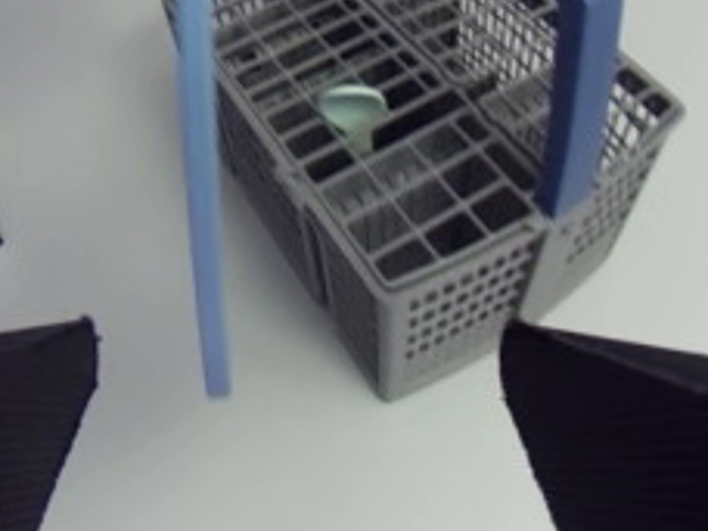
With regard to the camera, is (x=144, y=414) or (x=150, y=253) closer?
(x=144, y=414)

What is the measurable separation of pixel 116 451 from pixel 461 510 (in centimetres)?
16.3

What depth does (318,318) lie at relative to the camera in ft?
1.159

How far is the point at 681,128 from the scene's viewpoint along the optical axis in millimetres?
403

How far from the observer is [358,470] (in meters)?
0.313

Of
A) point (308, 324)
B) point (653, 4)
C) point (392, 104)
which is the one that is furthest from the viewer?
point (653, 4)

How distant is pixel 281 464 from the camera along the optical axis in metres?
0.317

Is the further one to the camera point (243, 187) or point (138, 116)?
point (138, 116)

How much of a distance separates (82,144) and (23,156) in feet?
0.139

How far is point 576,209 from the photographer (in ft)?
0.786

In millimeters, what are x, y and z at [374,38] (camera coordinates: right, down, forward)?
(9, -94, 283)

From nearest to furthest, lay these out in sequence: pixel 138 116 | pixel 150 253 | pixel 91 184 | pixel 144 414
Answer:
1. pixel 144 414
2. pixel 150 253
3. pixel 91 184
4. pixel 138 116

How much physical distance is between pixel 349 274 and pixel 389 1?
0.124 m

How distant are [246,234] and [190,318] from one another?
0.057 m

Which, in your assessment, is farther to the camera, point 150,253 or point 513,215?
point 150,253

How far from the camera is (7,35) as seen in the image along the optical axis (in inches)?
19.02

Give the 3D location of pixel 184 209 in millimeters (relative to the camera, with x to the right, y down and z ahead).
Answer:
(-98, -31, 400)

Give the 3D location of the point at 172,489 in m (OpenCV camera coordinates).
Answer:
(-0.082, 0.106, 0.311)

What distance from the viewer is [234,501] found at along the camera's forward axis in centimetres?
30.8

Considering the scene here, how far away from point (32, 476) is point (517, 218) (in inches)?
7.58

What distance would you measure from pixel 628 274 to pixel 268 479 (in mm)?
209

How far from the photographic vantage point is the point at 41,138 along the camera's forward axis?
1.394ft

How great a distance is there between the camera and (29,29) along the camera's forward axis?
485 millimetres
